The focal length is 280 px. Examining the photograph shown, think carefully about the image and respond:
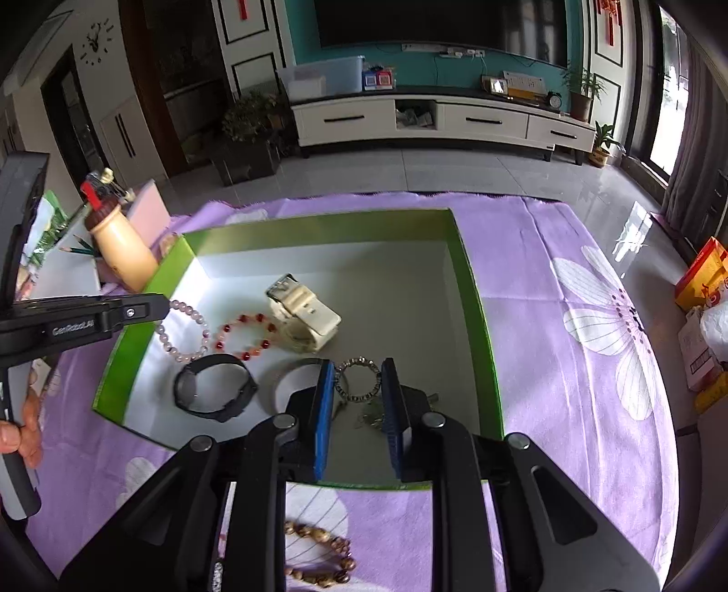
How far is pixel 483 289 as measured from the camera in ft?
0.834

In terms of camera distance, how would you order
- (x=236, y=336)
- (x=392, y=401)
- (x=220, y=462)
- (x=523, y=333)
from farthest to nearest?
1. (x=236, y=336)
2. (x=523, y=333)
3. (x=392, y=401)
4. (x=220, y=462)

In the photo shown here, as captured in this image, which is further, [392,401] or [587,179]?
[587,179]

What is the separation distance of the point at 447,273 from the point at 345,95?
1.547 meters

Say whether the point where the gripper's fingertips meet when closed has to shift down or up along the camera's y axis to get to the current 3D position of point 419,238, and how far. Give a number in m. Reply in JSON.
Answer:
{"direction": "up", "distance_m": 0.089}

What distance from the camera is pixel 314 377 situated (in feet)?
0.700

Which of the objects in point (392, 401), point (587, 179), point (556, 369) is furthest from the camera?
point (587, 179)

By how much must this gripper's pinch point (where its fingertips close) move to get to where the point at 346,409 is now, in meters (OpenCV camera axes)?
(-0.010, 0.046, 0.064)

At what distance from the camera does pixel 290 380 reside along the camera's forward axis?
0.701ft

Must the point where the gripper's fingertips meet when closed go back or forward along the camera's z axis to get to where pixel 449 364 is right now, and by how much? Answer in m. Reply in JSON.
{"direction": "forward", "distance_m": 0.078}

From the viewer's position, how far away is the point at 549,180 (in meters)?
1.263

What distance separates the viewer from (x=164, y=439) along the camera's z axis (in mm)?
180

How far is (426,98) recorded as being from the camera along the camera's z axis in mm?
1264

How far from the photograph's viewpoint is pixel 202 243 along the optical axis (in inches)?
10.32

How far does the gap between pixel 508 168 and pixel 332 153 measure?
109.7 centimetres

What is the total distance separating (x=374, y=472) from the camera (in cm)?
16.1

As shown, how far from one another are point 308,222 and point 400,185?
1159 millimetres

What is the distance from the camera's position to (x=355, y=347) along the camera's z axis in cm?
22.7

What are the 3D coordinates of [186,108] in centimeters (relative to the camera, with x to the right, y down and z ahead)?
(-183.9, -199.7, 203.4)

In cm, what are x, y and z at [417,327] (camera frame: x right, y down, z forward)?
(4.9, 2.6, 23.4)

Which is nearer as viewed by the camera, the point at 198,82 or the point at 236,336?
the point at 236,336

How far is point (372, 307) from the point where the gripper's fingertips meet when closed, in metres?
0.127

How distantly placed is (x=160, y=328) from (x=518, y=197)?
481mm

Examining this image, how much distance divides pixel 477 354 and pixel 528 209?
29.8 cm

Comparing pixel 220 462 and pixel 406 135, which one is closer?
pixel 220 462

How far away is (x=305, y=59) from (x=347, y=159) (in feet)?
2.648

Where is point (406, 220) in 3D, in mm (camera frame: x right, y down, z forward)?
(40, -66, 232)
